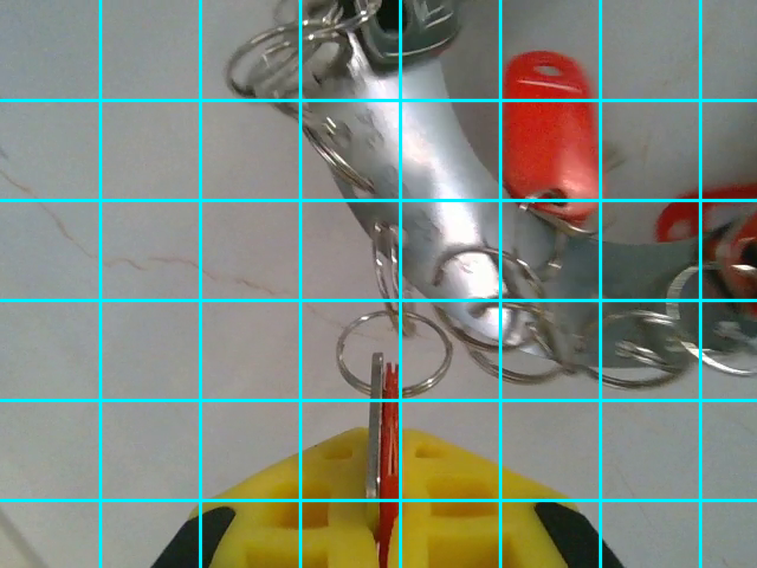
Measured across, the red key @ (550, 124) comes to 20 mm.
